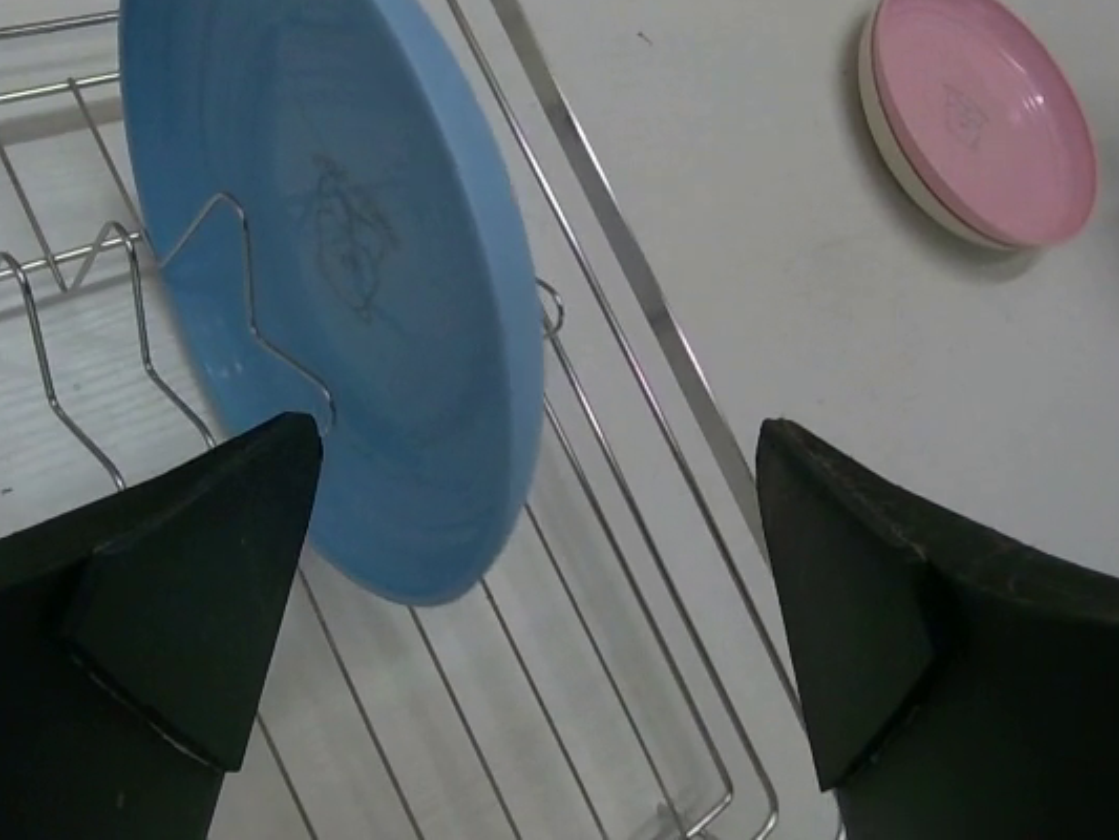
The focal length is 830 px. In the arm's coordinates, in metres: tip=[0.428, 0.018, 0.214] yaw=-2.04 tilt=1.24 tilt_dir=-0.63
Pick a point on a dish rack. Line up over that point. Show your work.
Dish rack: at (561, 702)
Going straight down, the gripper lands at: (424, 487)
Gap right in the picture ≈ 0.100 m
Gap up in the picture ≈ -0.066 m
Picture right, in the arm's axes = (cos(yaw), sin(yaw)) = (cos(-2.04), sin(-2.04)) = (-0.452, -0.892)
Picture up, in the arm's axes = (-sin(yaw), cos(yaw)) = (0.892, -0.452)
Move = gap right × picture right + gap up × picture up = 0.100 × (-0.452, -0.892) + (-0.066) × (0.892, -0.452) = (-0.104, -0.059) m
Goal = tip + move = (0.428, 0.018) + (-0.104, -0.059) = (0.324, -0.041) m
Length of the move = √((-0.104)² + (-0.059)²) = 0.120 m
Already lined up (within 0.02 m)? 0.120 ≥ 0.02, so no
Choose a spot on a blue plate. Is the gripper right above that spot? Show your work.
Blue plate: at (290, 82)
Going straight down, the gripper lands at: (424, 487)
Gap right in the picture ≈ -0.045 m
Gap up in the picture ≈ 0.105 m
Picture right, in the arm's axes = (cos(yaw), sin(yaw)) = (cos(-2.04), sin(-2.04)) = (-0.452, -0.892)
Picture up, in the arm's axes = (-sin(yaw), cos(yaw)) = (0.892, -0.452)
Move = gap right × picture right + gap up × picture up = -0.045 × (-0.452, -0.892) + 0.105 × (0.892, -0.452) = (0.114, -0.007) m
Goal = tip + move = (0.428, 0.018) + (0.114, -0.007) = (0.542, 0.011) m
Length of the move = √(0.114² + (-0.007)²) = 0.114 m
Lined up (within 0.02 m)? 0.114 ≥ 0.02, so no
